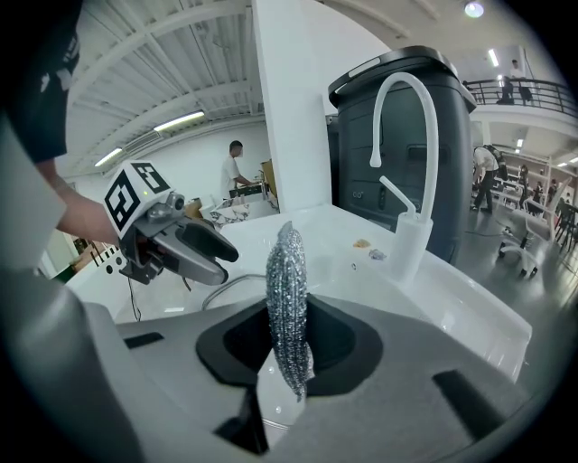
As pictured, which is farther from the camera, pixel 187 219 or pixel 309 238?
pixel 309 238

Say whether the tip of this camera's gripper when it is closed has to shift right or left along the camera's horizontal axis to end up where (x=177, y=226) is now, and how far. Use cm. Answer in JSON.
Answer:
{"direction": "left", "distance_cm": 15.1}

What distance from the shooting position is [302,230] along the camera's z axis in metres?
0.529

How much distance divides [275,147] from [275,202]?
1.481ft

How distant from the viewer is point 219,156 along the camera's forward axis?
11.397ft

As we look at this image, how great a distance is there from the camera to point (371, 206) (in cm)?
49.5

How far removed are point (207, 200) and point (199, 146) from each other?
5.482 ft

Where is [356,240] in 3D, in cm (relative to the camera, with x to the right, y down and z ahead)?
(17.6, 3.8, 34.3)

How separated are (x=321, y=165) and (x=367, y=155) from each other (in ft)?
0.661

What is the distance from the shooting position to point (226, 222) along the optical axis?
885 millimetres

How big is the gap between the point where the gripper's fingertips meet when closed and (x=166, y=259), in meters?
0.133

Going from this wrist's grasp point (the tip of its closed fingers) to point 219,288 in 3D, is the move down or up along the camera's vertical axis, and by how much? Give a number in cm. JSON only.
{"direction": "down", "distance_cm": 7.4}

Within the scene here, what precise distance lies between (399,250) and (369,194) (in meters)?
0.373

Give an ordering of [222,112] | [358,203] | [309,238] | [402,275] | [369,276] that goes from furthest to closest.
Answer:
[222,112]
[358,203]
[309,238]
[369,276]
[402,275]

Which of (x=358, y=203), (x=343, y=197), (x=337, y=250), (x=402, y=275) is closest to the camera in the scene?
(x=402, y=275)

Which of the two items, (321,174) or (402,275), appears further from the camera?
(321,174)

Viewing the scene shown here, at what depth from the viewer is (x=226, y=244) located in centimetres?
21.9

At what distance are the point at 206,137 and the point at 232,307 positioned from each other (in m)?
4.741

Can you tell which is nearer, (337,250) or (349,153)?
(337,250)

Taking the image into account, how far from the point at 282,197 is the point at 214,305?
0.489 metres

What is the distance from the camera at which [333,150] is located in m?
0.699

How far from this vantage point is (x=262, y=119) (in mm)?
3223

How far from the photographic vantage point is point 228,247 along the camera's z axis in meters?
0.219

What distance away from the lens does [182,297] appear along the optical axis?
1177 millimetres

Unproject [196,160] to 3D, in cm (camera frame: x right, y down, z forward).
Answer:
(-280.9, -195.0, 333.3)

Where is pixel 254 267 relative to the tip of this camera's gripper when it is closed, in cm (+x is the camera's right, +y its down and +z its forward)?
(-9.8, 6.5, 26.7)

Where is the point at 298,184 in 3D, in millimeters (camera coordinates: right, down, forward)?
(34, -185, 583)
